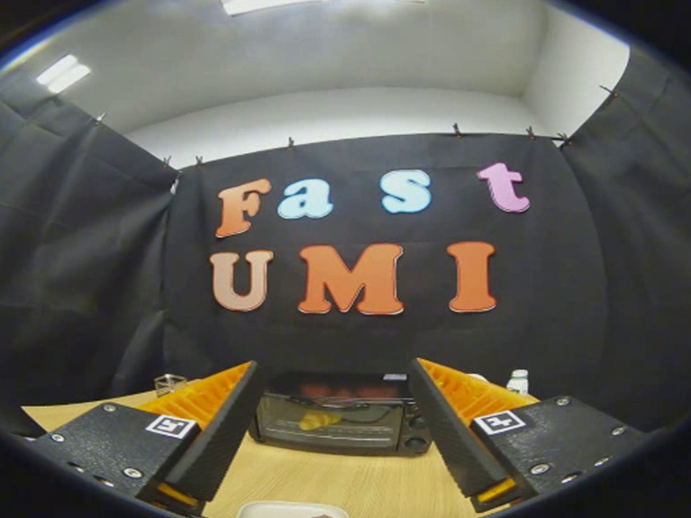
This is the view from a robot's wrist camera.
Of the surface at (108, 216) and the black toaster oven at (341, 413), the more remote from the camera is the surface at (108, 216).
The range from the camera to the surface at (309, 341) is 104.3 cm.
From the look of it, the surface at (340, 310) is 104.1 cm from the camera.
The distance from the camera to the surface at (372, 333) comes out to 100.3 cm.
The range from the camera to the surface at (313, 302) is 106.7 cm.
